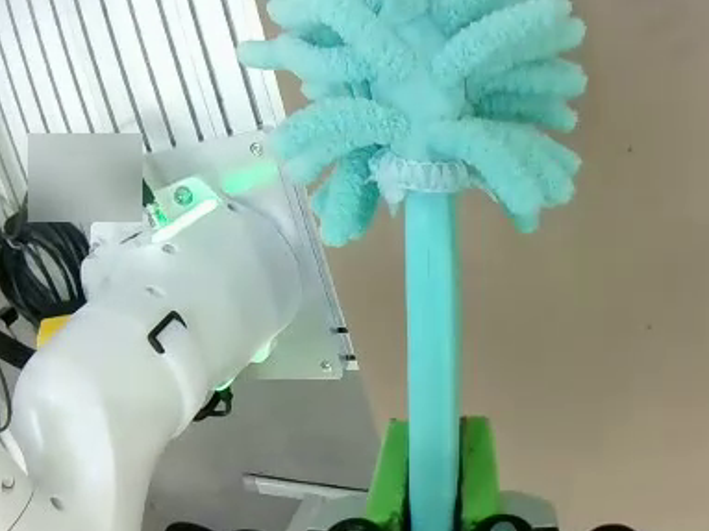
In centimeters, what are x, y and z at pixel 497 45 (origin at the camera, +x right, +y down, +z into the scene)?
(2.4, -3.8, 10.8)

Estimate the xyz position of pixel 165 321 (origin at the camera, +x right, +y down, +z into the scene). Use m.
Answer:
(-0.128, 0.037, 0.439)

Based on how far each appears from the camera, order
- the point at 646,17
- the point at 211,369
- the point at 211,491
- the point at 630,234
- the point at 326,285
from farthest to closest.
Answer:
the point at 211,491
the point at 326,285
the point at 211,369
the point at 630,234
the point at 646,17

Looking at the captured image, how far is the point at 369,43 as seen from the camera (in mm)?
110

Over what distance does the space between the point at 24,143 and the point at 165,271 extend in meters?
0.276

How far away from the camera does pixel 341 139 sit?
113 mm

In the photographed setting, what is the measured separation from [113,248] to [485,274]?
1.060 ft

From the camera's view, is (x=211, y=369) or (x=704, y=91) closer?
(x=704, y=91)

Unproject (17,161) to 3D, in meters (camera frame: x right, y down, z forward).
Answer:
(-0.352, -0.107, 0.630)

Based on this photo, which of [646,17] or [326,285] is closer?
[646,17]

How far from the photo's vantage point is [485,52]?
0.354 ft

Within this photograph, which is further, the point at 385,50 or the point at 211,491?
the point at 211,491

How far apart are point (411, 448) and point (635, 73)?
9.44 inches

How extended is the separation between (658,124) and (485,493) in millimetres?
241

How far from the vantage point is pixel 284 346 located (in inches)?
23.97

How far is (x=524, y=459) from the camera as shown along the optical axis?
41.5 centimetres

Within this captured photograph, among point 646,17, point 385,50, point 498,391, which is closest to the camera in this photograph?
point 385,50

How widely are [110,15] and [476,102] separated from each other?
0.498 m

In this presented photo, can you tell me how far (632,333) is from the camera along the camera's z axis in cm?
34.7

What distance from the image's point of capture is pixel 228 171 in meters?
0.542

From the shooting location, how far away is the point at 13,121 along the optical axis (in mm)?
608

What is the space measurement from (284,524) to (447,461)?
2.014 m

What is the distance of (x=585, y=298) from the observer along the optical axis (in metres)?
0.348
